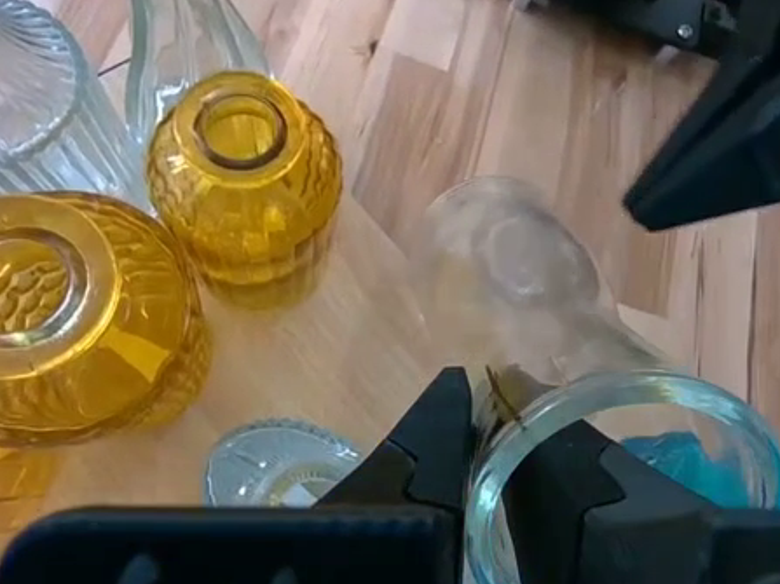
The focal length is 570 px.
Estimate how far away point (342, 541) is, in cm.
3.5
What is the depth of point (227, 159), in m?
0.16
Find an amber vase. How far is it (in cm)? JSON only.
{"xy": [54, 347], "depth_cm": 13.0}
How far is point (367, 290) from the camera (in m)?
0.25
